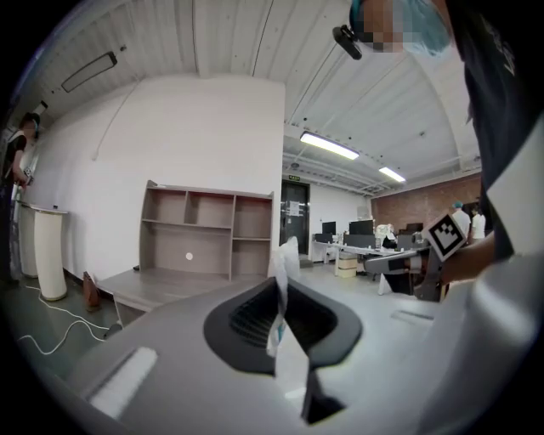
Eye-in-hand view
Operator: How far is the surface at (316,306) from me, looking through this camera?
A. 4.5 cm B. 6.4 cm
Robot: B
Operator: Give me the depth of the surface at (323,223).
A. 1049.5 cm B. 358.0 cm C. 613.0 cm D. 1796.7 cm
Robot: B
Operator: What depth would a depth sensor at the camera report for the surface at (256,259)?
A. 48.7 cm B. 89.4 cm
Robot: B
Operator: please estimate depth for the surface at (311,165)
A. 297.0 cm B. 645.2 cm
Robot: A
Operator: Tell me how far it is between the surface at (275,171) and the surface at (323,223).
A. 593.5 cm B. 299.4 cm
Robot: B
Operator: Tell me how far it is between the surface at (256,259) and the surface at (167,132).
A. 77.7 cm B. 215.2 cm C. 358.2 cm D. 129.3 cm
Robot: D
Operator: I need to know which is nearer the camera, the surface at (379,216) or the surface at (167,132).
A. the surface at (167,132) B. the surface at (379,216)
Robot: A
